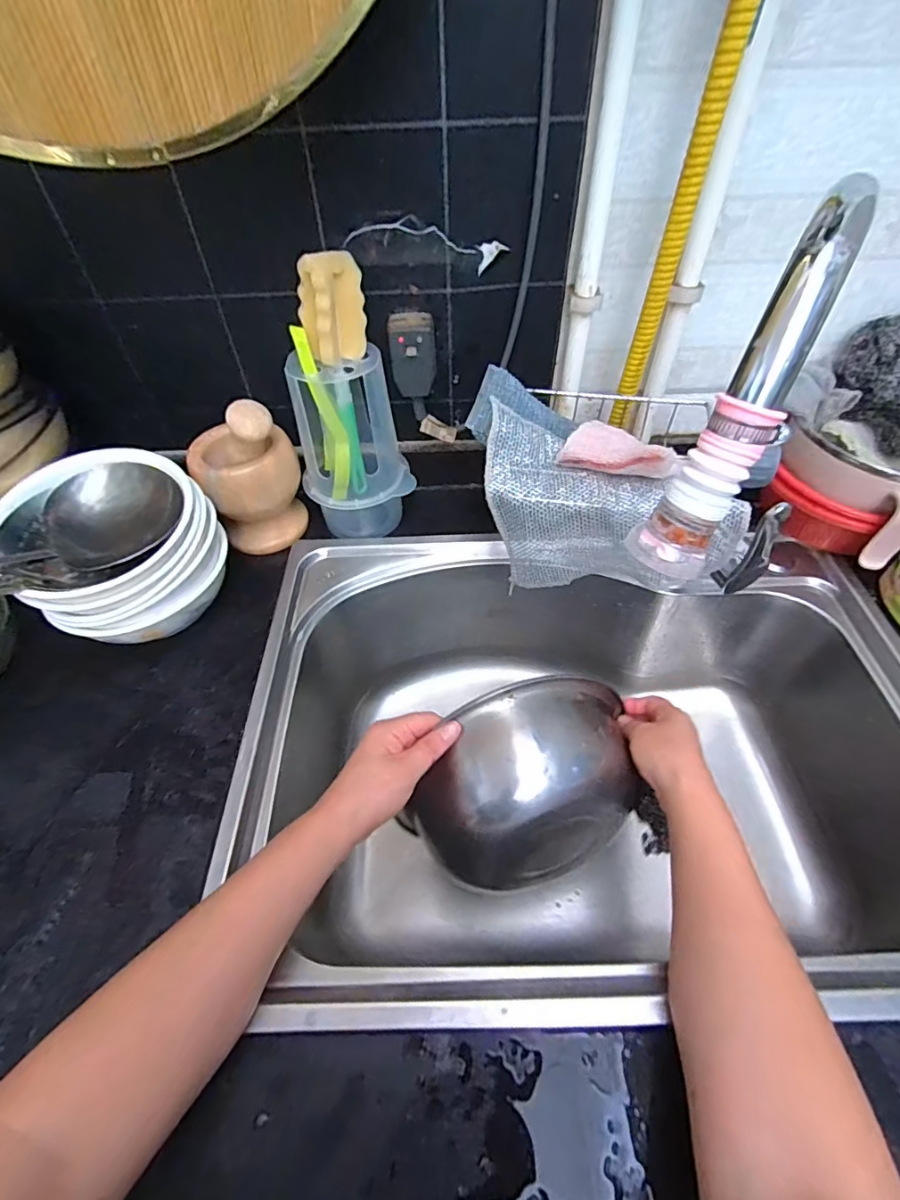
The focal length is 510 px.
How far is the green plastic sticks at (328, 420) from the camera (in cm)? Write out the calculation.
Edges: (301, 326), (346, 498)
Actual size: about 16.9 cm
Size in pixels = sqrt((346 - 301)^2 + (498 - 326)^2) = 178 px
Distance from the camera = focal length * actual size / size in pixels = 510 * 16.9 / 178 = 48.4 cm
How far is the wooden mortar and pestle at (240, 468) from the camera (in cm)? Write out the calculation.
Edges: (226, 410), (303, 536)
Actual size: about 15.2 cm
Size in pixels = sqrt((303 - 226)^2 + (536 - 410)^2) = 148 px
Distance from the camera = focal length * actual size / size in pixels = 510 * 15.2 / 148 = 52.4 cm
